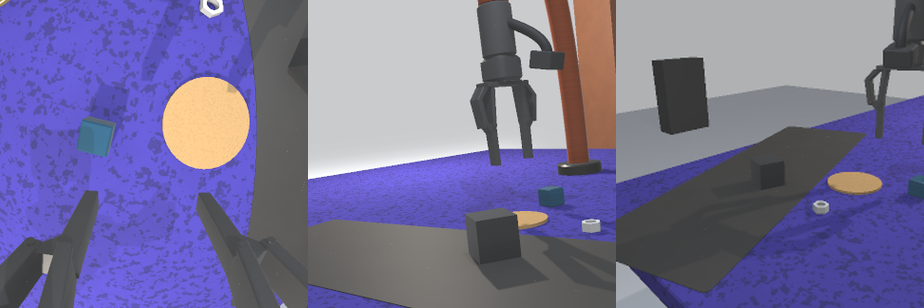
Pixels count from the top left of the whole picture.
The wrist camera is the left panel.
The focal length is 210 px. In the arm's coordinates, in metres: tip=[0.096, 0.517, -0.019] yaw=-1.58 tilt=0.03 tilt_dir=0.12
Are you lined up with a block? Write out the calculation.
Block: at (95, 135)
Going straight down, the gripper lands at: (144, 165)
Gap right in the picture ≈ -0.041 m
Gap up in the picture ≈ 0.032 m
Picture right, in the arm's axes = (cos(yaw), sin(yaw)) = (cos(-1.58), sin(-1.58)) = (-0.009, -1.000)
Picture up, in the arm's axes = (-sin(yaw), cos(yaw)) = (1.000, -0.009)
Move = gap right × picture right + gap up × picture up = -0.041 × (-0.009, -1.000) + 0.032 × (1.000, -0.009) = (0.032, 0.041) m
New position = tip + move = (0.096, 0.517) + (0.032, 0.041) = (0.128, 0.558) m
Distance to move = √(0.032² + 0.041²) = 0.052 m
Lined up (within 0.02 m)? 0.052 ≥ 0.02, so no
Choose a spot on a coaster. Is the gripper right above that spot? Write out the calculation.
Coaster: at (205, 122)
Going straight down, the gripper lands at: (144, 165)
Gap right in the picture ≈ 0.054 m
Gap up in the picture ≈ 0.042 m
Picture right, in the arm's axes = (cos(yaw), sin(yaw)) = (cos(-1.58), sin(-1.58)) = (-0.009, -1.000)
Picture up, in the arm's axes = (-sin(yaw), cos(yaw)) = (1.000, -0.009)
Move = gap right × picture right + gap up × picture up = 0.054 × (-0.009, -1.000) + 0.042 × (1.000, -0.009) = (0.042, -0.054) m
New position = tip + move = (0.096, 0.517) + (0.042, -0.054) = (0.138, 0.463) m
Distance to move = √(0.042² + (-0.054)²) = 0.068 m
Lined up (within 0.02 m)? 0.068 ≥ 0.02, so no
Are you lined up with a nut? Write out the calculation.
Nut: at (212, 1)
Going straight down, the gripper lands at: (144, 165)
Gap right in the picture ≈ 0.058 m
Gap up in the picture ≈ 0.160 m
Picture right, in the arm's axes = (cos(yaw), sin(yaw)) = (cos(-1.58), sin(-1.58)) = (-0.009, -1.000)
Picture up, in the arm's axes = (-sin(yaw), cos(yaw)) = (1.000, -0.009)
Move = gap right × picture right + gap up × picture up = 0.058 × (-0.009, -1.000) + 0.160 × (1.000, -0.009) = (0.159, -0.059) m
New position = tip + move = (0.096, 0.517) + (0.159, -0.059) = (0.255, 0.458) m
Distance to move = √(0.159² + (-0.059)²) = 0.170 m
Lined up (within 0.02 m)? 0.170 ≥ 0.02, so no
